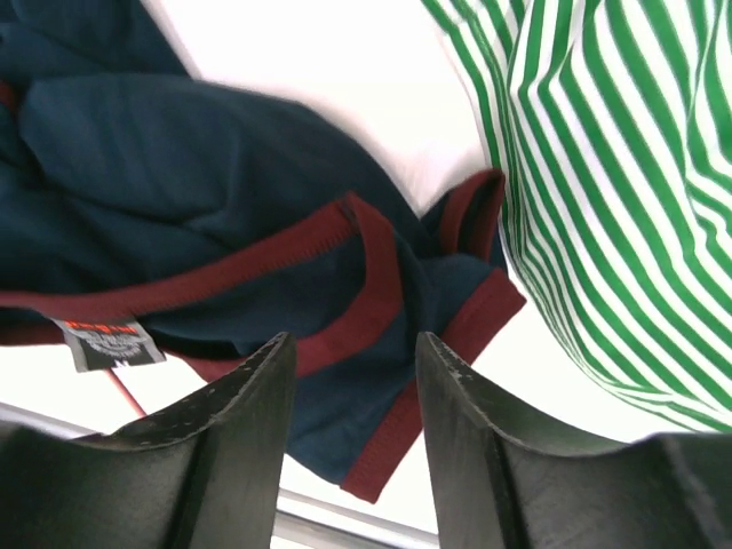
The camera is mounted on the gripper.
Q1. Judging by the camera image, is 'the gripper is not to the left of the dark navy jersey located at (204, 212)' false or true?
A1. true

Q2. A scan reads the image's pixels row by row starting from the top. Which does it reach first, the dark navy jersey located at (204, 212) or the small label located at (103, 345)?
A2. the dark navy jersey

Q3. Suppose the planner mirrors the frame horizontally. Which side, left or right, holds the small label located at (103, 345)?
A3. right

